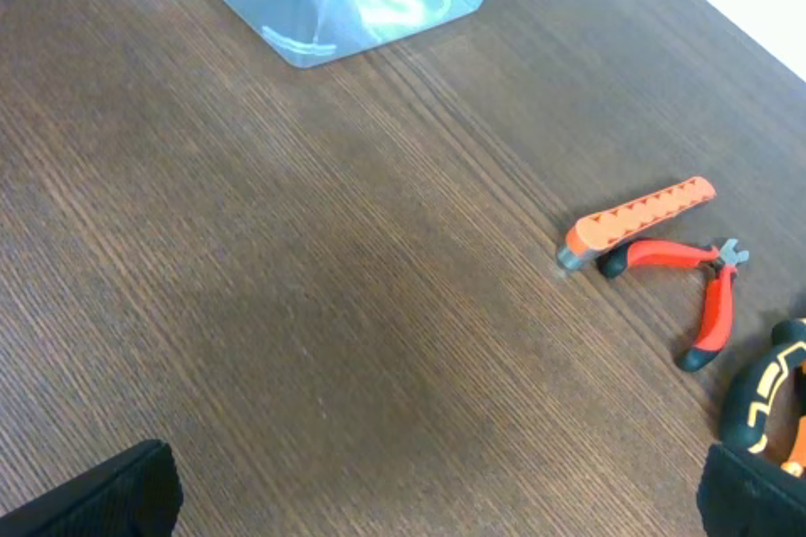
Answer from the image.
> With respect to the image's vertical axis, is the handle located at x=643, y=253 displaced down or up from the container located at x=325, y=12?
A. up
B. down
B. down
> To bring the container located at x=325, y=12 to the handle located at x=643, y=253, is the motion to the right or to the left in the image?
A. right
B. left
A. right
